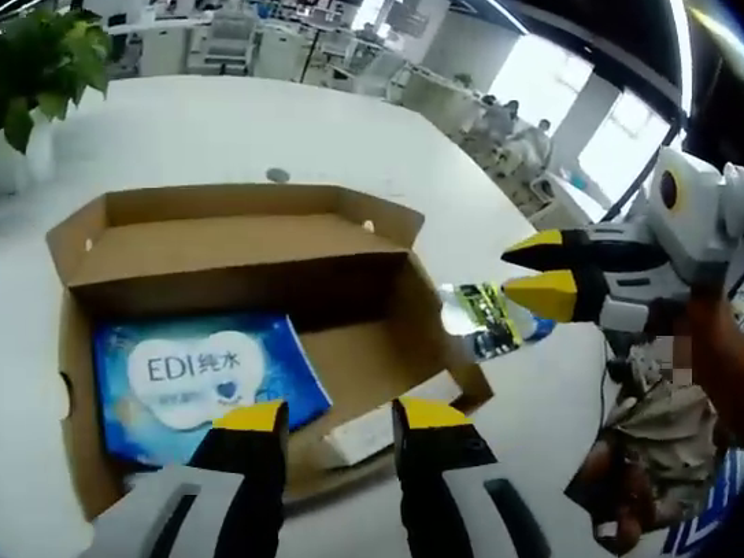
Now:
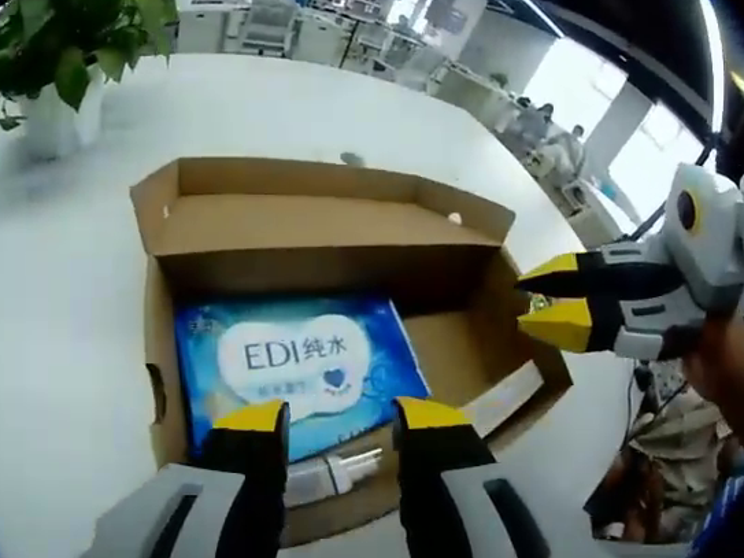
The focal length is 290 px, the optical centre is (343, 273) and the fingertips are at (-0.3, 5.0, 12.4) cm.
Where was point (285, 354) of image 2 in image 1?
[181, 368]
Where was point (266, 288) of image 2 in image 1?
[172, 309]
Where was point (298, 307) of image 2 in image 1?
[195, 326]
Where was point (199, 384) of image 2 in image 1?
[111, 393]
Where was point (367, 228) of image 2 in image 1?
[279, 244]
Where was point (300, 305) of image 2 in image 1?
[198, 323]
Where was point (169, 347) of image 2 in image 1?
[84, 363]
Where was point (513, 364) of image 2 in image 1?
[430, 373]
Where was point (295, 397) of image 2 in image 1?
[189, 407]
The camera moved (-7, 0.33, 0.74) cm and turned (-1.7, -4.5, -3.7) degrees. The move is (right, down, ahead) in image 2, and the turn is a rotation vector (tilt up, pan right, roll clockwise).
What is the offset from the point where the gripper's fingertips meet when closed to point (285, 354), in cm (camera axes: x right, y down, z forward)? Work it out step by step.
In image 1: (181, 368)
Lens distortion: too large to triangulate
Estimated depth ≈ 18.7 cm
Right of the camera ≈ -3.9 cm
Down from the camera ≈ 5.5 cm
From the fingertips = (right, down, depth) − fingertips = (-3.9, 5.5, 18.7) − (-0.3, 5.0, 12.4) = (-3.6, 0.5, 6.3) cm
If I closed now, would that point be between the fingertips? no
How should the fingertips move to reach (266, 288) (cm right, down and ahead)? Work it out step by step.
In image 1: (172, 309)
Lens distortion: too large to triangulate
Estimated depth ≈ 19.3 cm
Right of the camera ≈ -5.3 cm
Down from the camera ≈ 1.1 cm
From the fingertips = (right, down, depth) − fingertips = (-5.3, 1.1, 19.3) − (-0.3, 5.0, 12.4) = (-5.0, -3.9, 6.9) cm
If I closed now, would that point be between the fingertips? no
